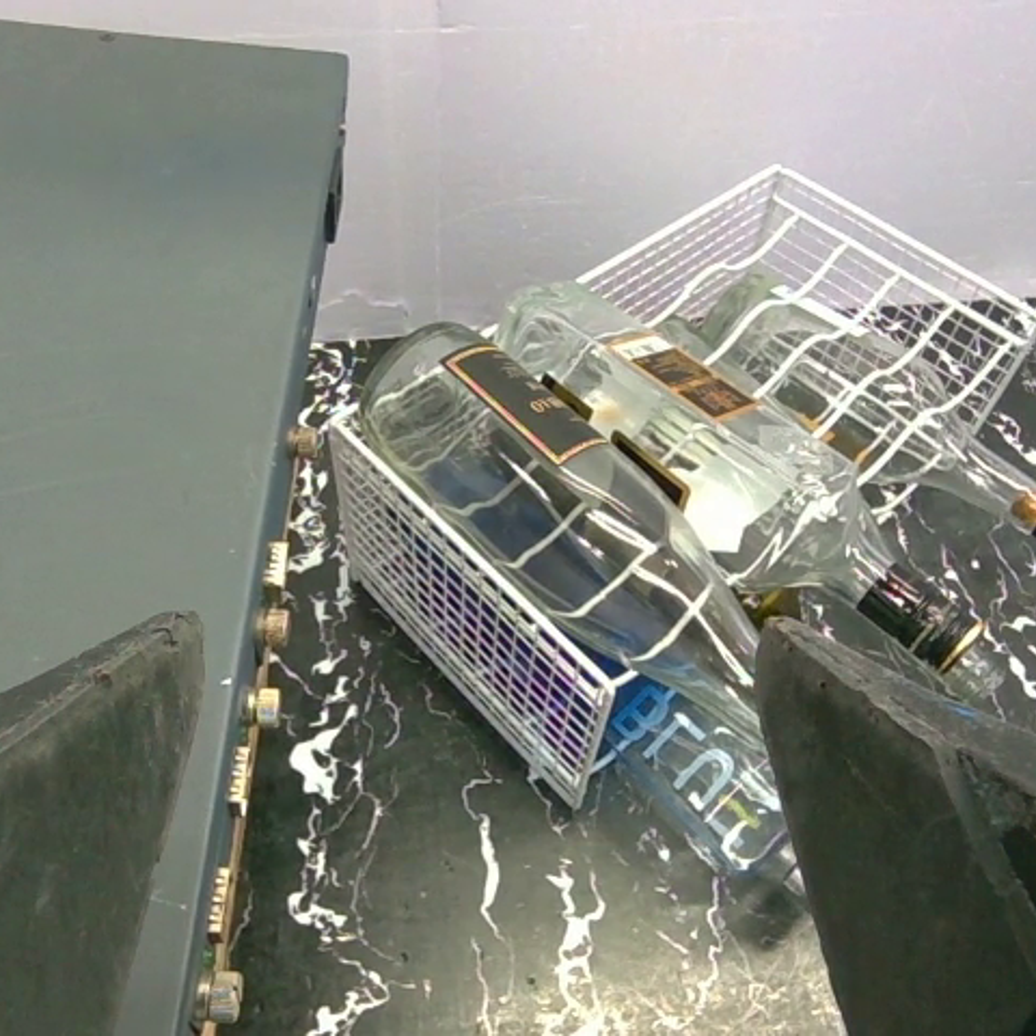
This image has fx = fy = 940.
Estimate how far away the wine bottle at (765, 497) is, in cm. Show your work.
True size: about 26.8 cm
Edges: (560, 285), (930, 666)
Apparent size = sqrt((930 - 560)^2 + (666 - 285)^2) = 531 px
Depth = focal length * true size / apparent size = 940 * 26.8 / 531 = 47.4 cm
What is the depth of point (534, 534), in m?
0.424
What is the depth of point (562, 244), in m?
0.690
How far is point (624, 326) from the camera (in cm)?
49.4
